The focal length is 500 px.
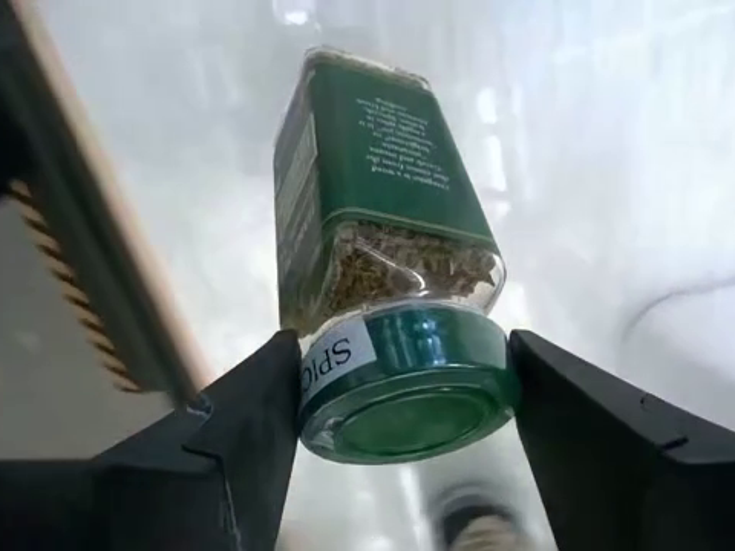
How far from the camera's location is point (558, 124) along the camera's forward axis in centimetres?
22.0

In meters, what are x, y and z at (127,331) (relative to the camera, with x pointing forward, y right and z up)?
(0.252, -0.121, -0.028)

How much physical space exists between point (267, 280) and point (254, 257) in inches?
0.51

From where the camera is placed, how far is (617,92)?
21.6cm

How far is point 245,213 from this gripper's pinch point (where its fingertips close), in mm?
146

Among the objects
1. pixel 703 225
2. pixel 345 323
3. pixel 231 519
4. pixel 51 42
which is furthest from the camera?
pixel 703 225

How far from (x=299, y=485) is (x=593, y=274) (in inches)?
8.06

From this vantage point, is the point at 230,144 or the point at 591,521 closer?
the point at 591,521

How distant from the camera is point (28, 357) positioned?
0.840ft

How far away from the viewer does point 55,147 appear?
0.704 feet

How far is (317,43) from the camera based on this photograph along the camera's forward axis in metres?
0.204

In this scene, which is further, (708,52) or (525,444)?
(708,52)

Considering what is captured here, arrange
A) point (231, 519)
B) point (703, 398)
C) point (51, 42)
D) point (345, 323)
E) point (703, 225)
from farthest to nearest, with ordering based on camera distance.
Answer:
point (703, 398), point (703, 225), point (51, 42), point (345, 323), point (231, 519)

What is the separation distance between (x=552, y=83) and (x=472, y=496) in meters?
0.226

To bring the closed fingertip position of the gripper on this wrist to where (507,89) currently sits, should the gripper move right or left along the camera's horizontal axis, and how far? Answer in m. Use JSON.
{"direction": "right", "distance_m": 0.050}

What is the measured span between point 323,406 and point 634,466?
4.8 centimetres

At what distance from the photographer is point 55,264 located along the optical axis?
0.775 feet

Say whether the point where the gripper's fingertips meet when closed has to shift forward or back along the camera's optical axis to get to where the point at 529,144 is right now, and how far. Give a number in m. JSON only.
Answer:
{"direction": "forward", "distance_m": 0.114}

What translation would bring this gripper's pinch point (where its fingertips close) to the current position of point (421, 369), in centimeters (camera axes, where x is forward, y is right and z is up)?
(-2.7, -0.1, 0.3)

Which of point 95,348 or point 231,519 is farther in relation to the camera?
point 95,348

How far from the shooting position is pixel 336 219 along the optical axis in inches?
3.92

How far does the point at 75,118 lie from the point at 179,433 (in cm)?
19.8

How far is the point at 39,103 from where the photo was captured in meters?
0.207

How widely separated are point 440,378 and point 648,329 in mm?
223

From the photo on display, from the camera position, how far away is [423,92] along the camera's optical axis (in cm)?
14.2

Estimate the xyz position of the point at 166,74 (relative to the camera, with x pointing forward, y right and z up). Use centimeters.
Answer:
(20.6, -8.3, 8.3)

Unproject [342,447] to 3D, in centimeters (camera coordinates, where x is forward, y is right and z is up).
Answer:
(9.7, -0.5, -3.3)
